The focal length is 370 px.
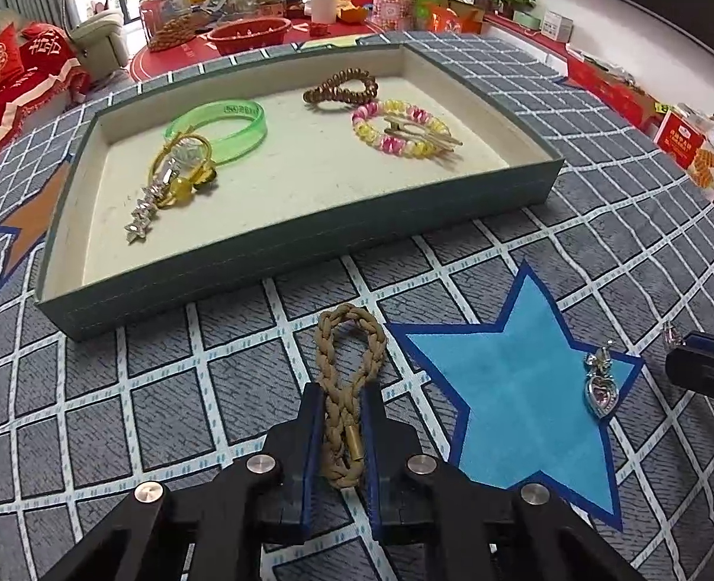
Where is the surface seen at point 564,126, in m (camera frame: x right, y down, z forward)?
(0.199, -0.157, 0.284)

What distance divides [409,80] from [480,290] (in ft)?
0.798

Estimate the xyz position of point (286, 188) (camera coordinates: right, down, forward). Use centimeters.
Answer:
(-4.0, -5.9, 20.3)

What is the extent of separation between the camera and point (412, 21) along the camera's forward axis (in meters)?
2.054

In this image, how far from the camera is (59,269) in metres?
0.143

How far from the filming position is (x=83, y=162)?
0.195 meters

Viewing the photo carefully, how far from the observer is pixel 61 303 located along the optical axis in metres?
0.121

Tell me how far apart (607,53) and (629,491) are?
220.4 centimetres

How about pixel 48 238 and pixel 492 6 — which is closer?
pixel 48 238

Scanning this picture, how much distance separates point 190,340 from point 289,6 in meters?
1.194

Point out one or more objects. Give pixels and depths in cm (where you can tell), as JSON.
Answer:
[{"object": "brown coil tie", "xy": [340, 87]}, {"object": "tan braided cord bracelet", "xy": [349, 363]}, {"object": "green bangle", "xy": [221, 128]}, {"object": "pink-and-yellow bead bracelet", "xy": [402, 128]}, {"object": "green tray", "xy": [316, 244], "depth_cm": 16.3}]

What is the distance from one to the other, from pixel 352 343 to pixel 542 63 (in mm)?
496

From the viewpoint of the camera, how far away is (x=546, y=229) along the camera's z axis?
19.7 centimetres

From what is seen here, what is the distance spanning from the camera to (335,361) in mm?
143

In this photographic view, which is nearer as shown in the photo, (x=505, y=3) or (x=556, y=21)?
(x=556, y=21)

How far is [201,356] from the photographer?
145 mm

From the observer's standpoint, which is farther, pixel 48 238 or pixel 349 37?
pixel 349 37

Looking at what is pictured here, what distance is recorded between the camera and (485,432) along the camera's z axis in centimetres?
13.0
